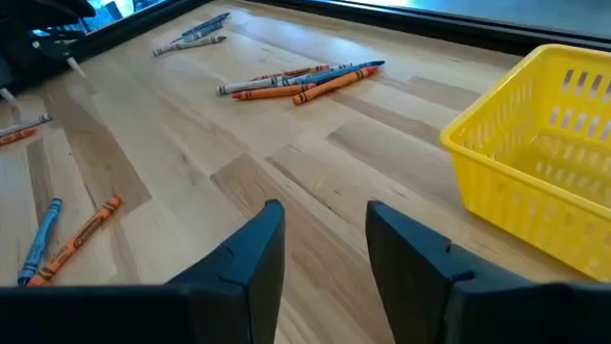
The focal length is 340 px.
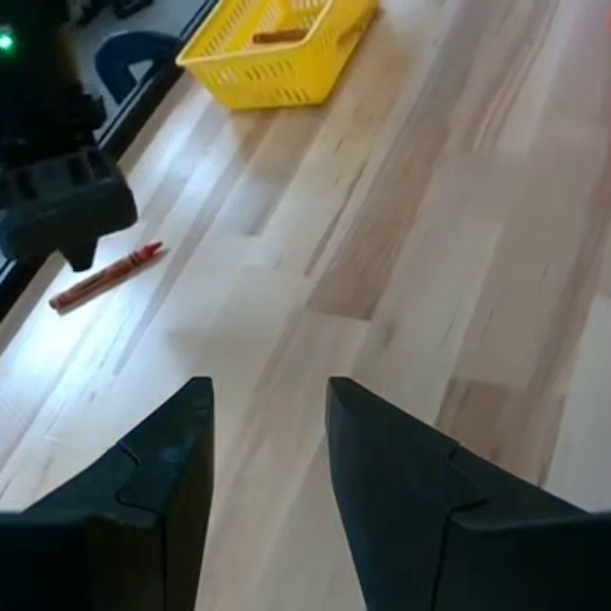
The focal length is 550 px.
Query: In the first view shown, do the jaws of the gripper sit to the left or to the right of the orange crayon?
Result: Right
